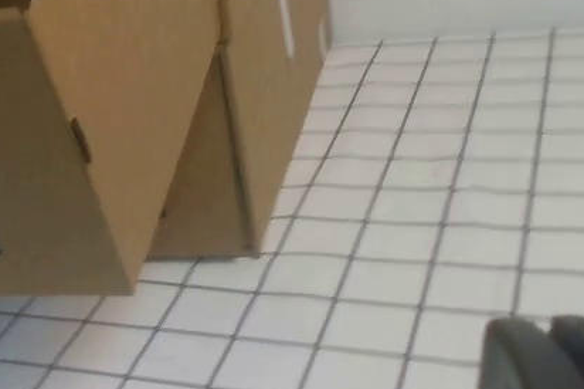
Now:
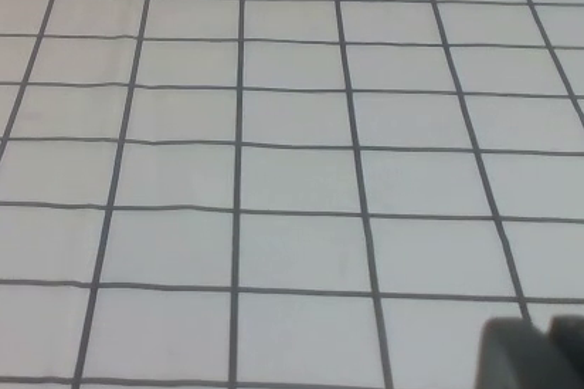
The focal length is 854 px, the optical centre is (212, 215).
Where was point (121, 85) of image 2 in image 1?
hidden
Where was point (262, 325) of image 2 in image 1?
out of view
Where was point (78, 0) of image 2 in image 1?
[455, 272]
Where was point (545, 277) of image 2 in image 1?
out of view
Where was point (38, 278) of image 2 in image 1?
out of view
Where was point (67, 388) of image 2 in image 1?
out of view
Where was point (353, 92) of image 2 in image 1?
out of view
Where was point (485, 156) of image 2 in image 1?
out of view
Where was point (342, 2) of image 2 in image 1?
out of view
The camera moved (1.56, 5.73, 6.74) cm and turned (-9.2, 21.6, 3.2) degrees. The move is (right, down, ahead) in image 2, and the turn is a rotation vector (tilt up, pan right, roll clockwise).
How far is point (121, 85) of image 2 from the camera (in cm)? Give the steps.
Same point in image 1: hidden, so can't triangulate
Depth by eye ≈ 37.6 cm
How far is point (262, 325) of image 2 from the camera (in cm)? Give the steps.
Same point in image 1: out of view, so can't triangulate
Depth by eye ≈ 27.8 cm
